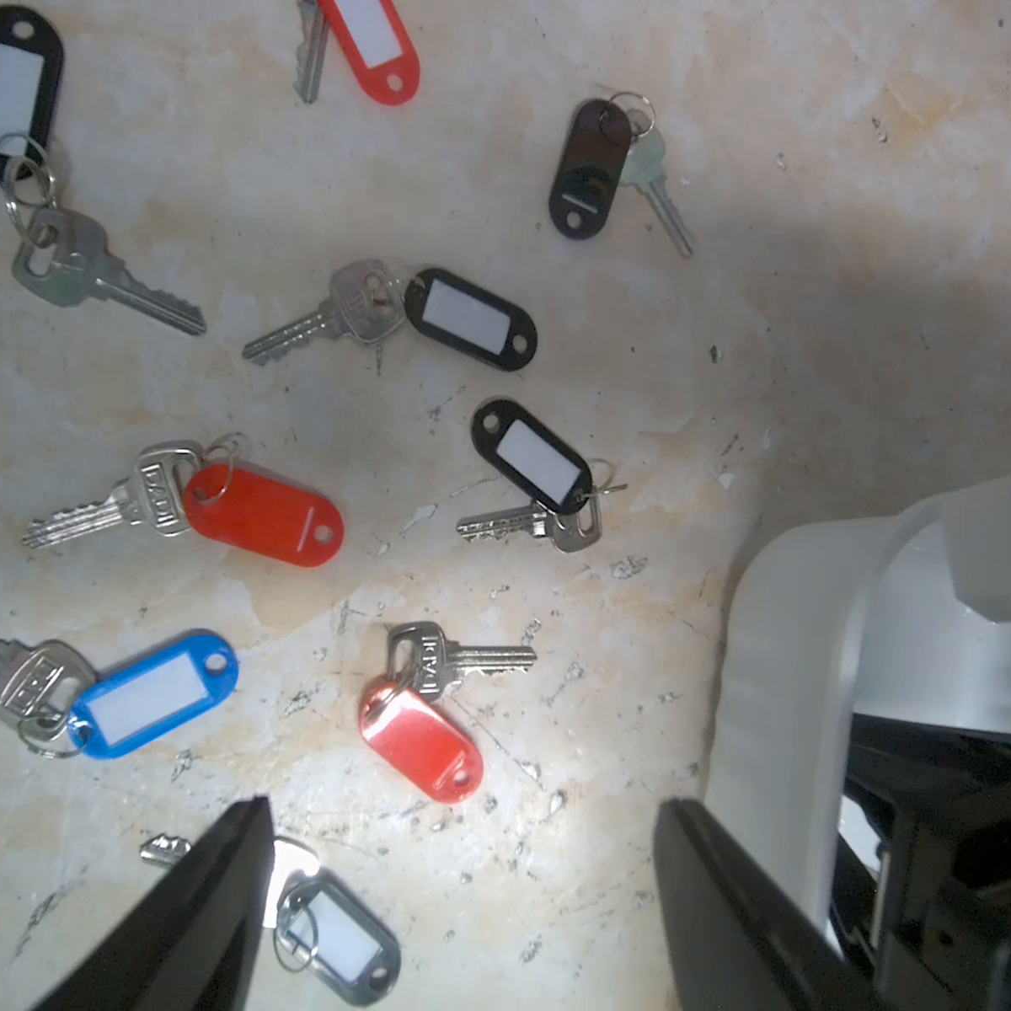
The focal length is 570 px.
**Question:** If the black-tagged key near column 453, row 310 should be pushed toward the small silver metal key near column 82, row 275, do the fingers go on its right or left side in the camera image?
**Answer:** Right.

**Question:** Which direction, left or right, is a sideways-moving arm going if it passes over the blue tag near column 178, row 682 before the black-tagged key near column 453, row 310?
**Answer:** Right.

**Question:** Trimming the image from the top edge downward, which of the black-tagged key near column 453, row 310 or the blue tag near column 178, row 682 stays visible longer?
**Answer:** The blue tag.

